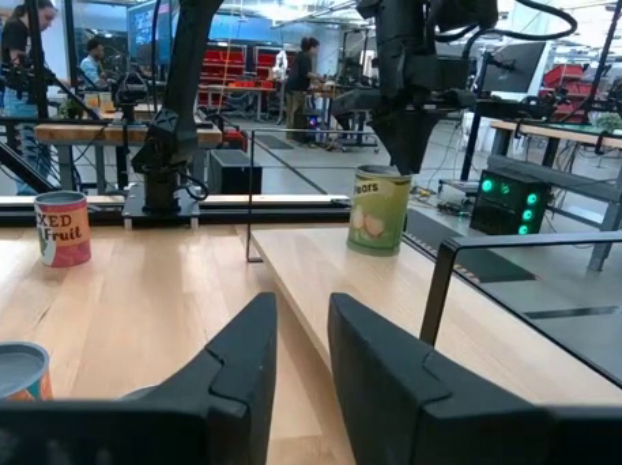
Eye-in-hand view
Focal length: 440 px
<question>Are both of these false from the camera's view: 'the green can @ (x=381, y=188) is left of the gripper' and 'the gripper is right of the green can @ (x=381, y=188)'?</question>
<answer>Yes</answer>
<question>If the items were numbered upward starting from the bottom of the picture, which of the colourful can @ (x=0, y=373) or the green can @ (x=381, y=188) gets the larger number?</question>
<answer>The green can</answer>
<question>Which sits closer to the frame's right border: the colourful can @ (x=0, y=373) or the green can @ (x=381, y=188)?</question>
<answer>The green can</answer>
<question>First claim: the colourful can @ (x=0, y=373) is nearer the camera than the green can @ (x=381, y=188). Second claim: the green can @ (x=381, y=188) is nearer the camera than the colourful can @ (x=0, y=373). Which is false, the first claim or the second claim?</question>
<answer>The second claim</answer>
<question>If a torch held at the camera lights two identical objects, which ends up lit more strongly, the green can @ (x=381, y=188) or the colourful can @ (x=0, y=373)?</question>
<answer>The colourful can</answer>
